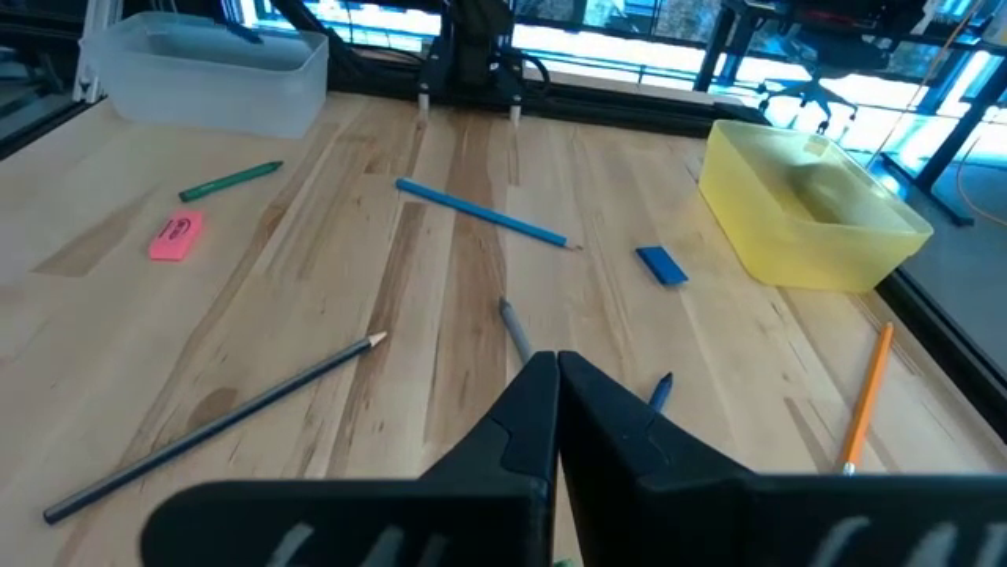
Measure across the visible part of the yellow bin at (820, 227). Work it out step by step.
True span ≈ 19.4 cm
Edges: (710, 138), (878, 281)
Span in pixels = √((878 − 710)² + (281 − 138)²) = 221 px
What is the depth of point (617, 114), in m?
0.633
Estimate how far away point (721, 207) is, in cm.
48.2
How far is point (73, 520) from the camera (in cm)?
21.4
